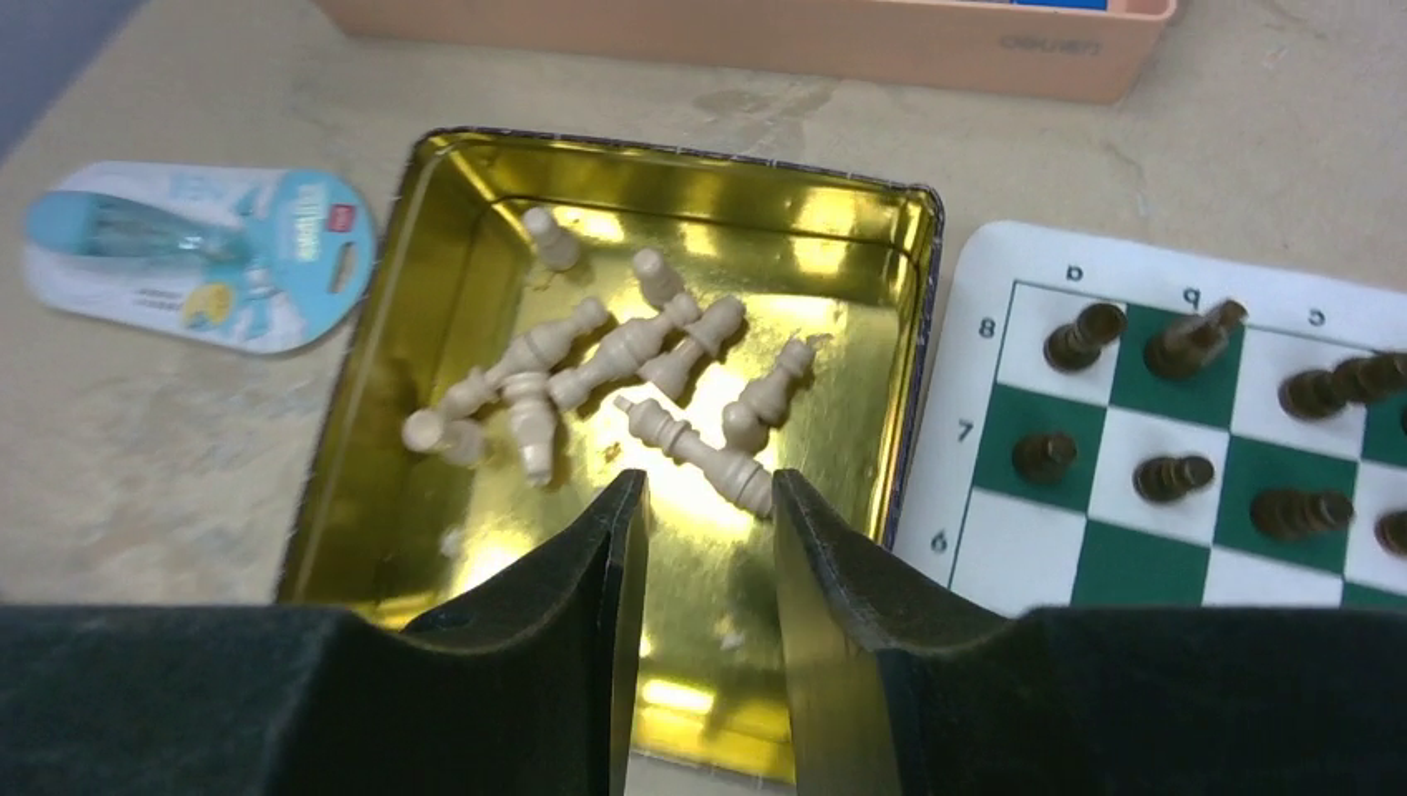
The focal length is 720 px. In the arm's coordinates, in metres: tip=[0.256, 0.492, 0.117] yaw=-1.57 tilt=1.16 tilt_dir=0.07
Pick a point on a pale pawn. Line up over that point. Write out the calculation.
Pale pawn: pixel (632, 344)
Going straight down, the gripper lands at: (762, 528)
Error right in the picture ~ -0.040 m
Error up in the picture ~ 0.060 m
Picture right, in the arm's axes = (cos(yaw), sin(yaw)) = (cos(-1.57), sin(-1.57)) = (0.001, -1.000)
Picture up, in the arm's axes = (-sin(yaw), cos(yaw)) = (1.000, 0.001)
Move = error right * picture right + error up * picture up = -0.040 * (0.001, -1.000) + 0.060 * (1.000, 0.001) = (0.060, 0.040) m
Target = tip + move = (0.256, 0.492) + (0.060, 0.040) = (0.316, 0.532) m
Distance to move = sqrt(0.060**2 + 0.040**2) = 0.072 m
Lined up before moving (within 0.02 m)? 0.072 >= 0.02, so no
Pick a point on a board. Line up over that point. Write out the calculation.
Board: pixel (1027, 546)
Going straight down, the gripper lands at: (762, 528)
Error right in the picture ~ 0.085 m
Error up in the picture ~ -0.008 m
Picture right, in the arm's axes = (cos(yaw), sin(yaw)) = (cos(-1.57), sin(-1.57)) = (0.001, -1.000)
Picture up, in the arm's axes = (-sin(yaw), cos(yaw)) = (1.000, 0.001)
Move = error right * picture right + error up * picture up = 0.085 * (0.001, -1.000) + (-0.008) * (1.000, 0.001) = (-0.008, -0.085) m
Target = tip + move = (0.256, 0.492) + (-0.008, -0.085) = (0.248, 0.407) m
Distance to move = sqrt((-0.008)**2 + (-0.085)**2) = 0.085 m
Lined up before moving (within 0.02 m)? 0.085 >= 0.02, so no
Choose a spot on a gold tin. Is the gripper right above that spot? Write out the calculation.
Gold tin: pixel (798, 239)
Going straight down, the gripper lands at: (762, 528)
Error right in the picture ~ 0.016 m
Error up in the picture ~ 0.100 m
Picture right, in the arm's axes = (cos(yaw), sin(yaw)) = (cos(-1.57), sin(-1.57)) = (0.001, -1.000)
Picture up, in the arm's axes = (-sin(yaw), cos(yaw)) = (1.000, 0.001)
Move = error right * picture right + error up * picture up = 0.016 * (0.001, -1.000) + 0.100 * (1.000, 0.001) = (0.100, -0.016) m
Target = tip + move = (0.256, 0.492) + (0.100, -0.016) = (0.356, 0.476) m
Distance to move = sqrt(0.100**2 + (-0.016)**2) = 0.101 m
Lined up (within 0.02 m)? 0.101 >= 0.02, so no
